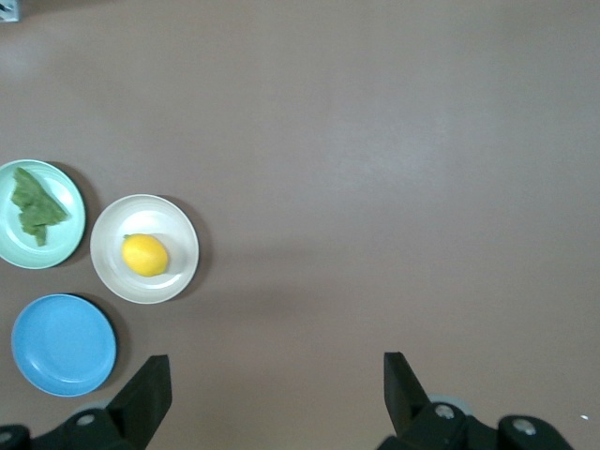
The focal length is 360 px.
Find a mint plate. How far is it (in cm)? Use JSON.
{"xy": [67, 241], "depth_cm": 66.6}
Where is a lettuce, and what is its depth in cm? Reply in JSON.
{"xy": [36, 208], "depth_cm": 65.9}
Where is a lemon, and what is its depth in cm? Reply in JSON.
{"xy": [145, 255], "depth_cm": 60.6}
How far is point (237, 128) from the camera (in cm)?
64.2
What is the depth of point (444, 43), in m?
0.606
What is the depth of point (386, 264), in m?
0.644
